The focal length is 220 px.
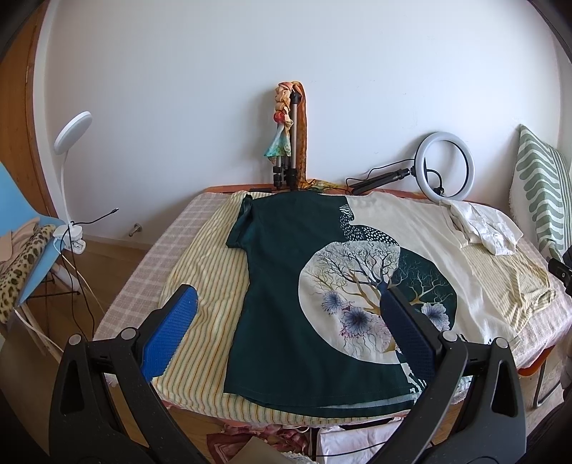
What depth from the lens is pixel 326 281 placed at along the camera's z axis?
0.344 m

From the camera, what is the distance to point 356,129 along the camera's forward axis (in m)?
0.592

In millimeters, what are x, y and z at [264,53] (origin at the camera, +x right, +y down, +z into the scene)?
(-62, -498, 484)

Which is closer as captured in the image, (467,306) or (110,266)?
(467,306)

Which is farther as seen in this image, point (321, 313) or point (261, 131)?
point (261, 131)

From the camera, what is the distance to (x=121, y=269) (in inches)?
29.93

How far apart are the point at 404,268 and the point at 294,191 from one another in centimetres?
36.6

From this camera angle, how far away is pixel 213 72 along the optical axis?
518 mm

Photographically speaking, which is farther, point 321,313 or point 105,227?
point 105,227

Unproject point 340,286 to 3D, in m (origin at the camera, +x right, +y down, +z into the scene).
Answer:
(0.087, 0.095, 0.334)

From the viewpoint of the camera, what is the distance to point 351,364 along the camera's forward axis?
0.729 feet

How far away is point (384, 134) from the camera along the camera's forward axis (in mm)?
589

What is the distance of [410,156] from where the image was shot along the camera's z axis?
0.614m

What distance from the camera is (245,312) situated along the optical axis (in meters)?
0.292

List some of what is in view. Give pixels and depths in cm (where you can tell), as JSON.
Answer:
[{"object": "blue chair", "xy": [18, 199]}, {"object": "clip lamp", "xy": [68, 143]}, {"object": "yellow striped garment", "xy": [204, 286], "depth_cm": 33.8}, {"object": "folded tripod", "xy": [291, 143], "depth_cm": 58.3}]

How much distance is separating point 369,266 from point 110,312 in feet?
1.575

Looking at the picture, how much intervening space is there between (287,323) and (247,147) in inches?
21.38

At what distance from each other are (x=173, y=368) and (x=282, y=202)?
0.443 metres
